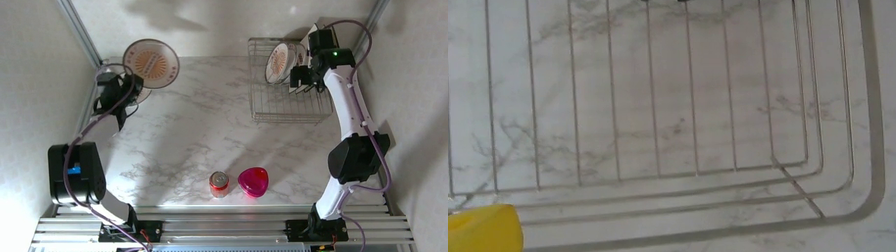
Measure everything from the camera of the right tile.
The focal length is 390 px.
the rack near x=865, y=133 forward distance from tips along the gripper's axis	22 centimeters
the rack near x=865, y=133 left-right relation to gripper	right
